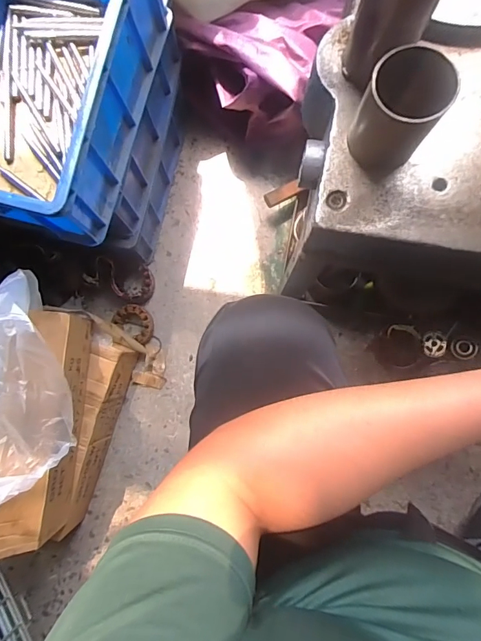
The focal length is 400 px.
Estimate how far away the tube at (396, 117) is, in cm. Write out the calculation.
Edge pixels: (441, 52), (354, 160)
Actual size ~ 13.0 cm
Size in the image = sqrt((441 - 354)**2 + (160 - 52)**2) = 139 px
Depth = focal length * actual size / size in the image = 400 * 13.0 / 139 = 37.4 cm
